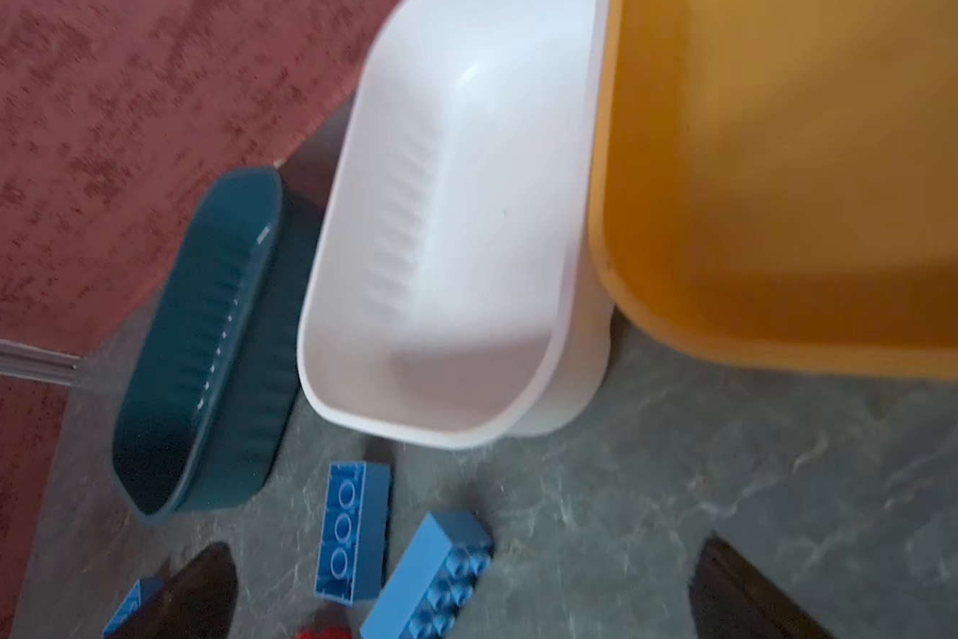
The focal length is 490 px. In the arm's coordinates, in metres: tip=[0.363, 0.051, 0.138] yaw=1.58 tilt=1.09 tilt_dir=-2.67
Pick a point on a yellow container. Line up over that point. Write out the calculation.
Yellow container: at (875, 169)
Where the gripper would land: (671, 557)
Gap right in the picture ~ 0.096 m
Gap up in the picture ~ 0.114 m
Picture right, in the arm's axes = (cos(yaw), sin(yaw)) = (cos(1.58), sin(1.58)) = (-0.009, 1.000)
Picture up, in the arm's axes = (-sin(yaw), cos(yaw)) = (-1.000, -0.009)
Move = gap right * picture right + gap up * picture up = 0.096 * (-0.009, 1.000) + 0.114 * (-1.000, -0.009) = (-0.115, 0.095) m
Target = tip + move = (0.363, 0.051) + (-0.115, 0.095) = (0.248, 0.146) m
Distance to move = sqrt((-0.115)**2 + 0.095**2) = 0.149 m
Lined up before moving (within 0.02 m)? 0.149 >= 0.02, so no
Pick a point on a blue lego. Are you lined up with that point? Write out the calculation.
Blue lego: at (430, 585)
Where the gripper would land: (671, 557)
Gap right in the picture ~ -0.095 m
Gap up in the picture ~ -0.010 m
Picture right, in the arm's axes = (cos(yaw), sin(yaw)) = (cos(1.58), sin(1.58)) = (-0.009, 1.000)
Picture up, in the arm's axes = (-sin(yaw), cos(yaw)) = (-1.000, -0.009)
Move = gap right * picture right + gap up * picture up = -0.095 * (-0.009, 1.000) + (-0.010) * (-1.000, -0.009) = (0.011, -0.095) m
Target = tip + move = (0.363, 0.051) + (0.011, -0.095) = (0.374, -0.044) m
Distance to move = sqrt(0.011**2 + (-0.095)**2) = 0.096 m
Lined up (within 0.02 m)? 0.096 >= 0.02, so no
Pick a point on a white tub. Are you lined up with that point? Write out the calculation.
White tub: at (454, 324)
Where the gripper would land: (671, 557)
Gap right in the picture ~ -0.098 m
Gap up in the picture ~ 0.112 m
Picture right, in the arm's axes = (cos(yaw), sin(yaw)) = (cos(1.58), sin(1.58)) = (-0.009, 1.000)
Picture up, in the arm's axes = (-sin(yaw), cos(yaw)) = (-1.000, -0.009)
Move = gap right * picture right + gap up * picture up = -0.098 * (-0.009, 1.000) + 0.112 * (-1.000, -0.009) = (-0.111, -0.099) m
Target = tip + move = (0.363, 0.051) + (-0.111, -0.099) = (0.252, -0.048) m
Distance to move = sqrt((-0.111)**2 + (-0.099)**2) = 0.149 m
Lined up (within 0.02 m)? 0.149 >= 0.02, so no
